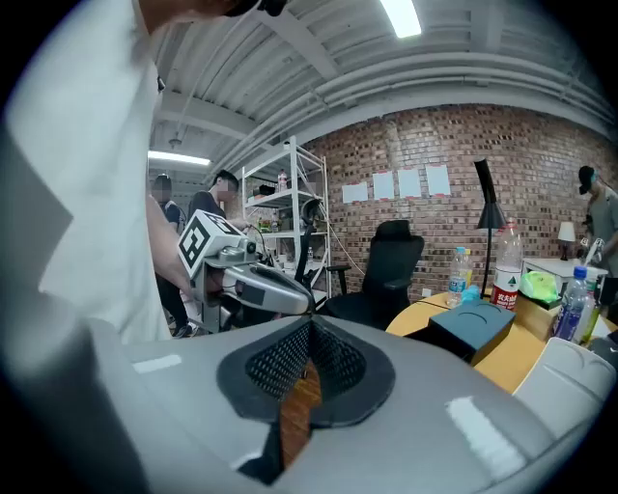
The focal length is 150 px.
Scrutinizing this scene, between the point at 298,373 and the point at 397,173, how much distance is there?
5.222 ft

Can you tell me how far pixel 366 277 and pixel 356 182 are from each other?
94.9 cm

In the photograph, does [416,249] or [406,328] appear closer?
[406,328]

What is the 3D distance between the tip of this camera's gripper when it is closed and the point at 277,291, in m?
0.058

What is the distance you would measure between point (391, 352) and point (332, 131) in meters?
2.043

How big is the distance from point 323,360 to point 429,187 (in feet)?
5.124

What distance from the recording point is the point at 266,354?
6.2 centimetres

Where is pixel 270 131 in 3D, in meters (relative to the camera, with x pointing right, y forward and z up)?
(-0.558, 1.688, 1.644)

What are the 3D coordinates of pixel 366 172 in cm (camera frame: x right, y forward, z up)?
(56.6, 133.2, 78.0)

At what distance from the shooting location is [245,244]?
0.682 ft

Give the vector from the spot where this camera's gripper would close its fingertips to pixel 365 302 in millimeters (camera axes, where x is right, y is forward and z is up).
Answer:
(397, 865, -330)

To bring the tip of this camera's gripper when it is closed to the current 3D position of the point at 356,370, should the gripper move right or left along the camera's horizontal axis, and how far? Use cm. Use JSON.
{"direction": "right", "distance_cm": 3.0}

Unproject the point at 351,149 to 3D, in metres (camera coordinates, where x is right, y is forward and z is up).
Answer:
(0.449, 1.379, 1.088)

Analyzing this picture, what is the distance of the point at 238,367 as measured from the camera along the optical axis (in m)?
0.046

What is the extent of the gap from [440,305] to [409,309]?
0.133 meters

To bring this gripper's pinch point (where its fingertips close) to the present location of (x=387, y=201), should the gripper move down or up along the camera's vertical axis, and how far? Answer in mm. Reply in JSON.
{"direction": "up", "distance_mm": 507}

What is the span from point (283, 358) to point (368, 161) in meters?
1.677

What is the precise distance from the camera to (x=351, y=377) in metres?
0.061

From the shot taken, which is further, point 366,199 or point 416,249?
point 366,199

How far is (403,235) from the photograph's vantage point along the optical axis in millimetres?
944

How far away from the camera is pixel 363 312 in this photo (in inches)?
34.30

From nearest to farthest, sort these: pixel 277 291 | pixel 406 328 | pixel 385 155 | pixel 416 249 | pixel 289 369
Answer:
pixel 289 369 → pixel 277 291 → pixel 406 328 → pixel 416 249 → pixel 385 155

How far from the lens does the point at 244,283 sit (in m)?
0.162

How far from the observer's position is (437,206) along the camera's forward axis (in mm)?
1029

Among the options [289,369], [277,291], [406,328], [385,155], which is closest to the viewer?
[289,369]

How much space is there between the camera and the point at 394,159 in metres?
1.172
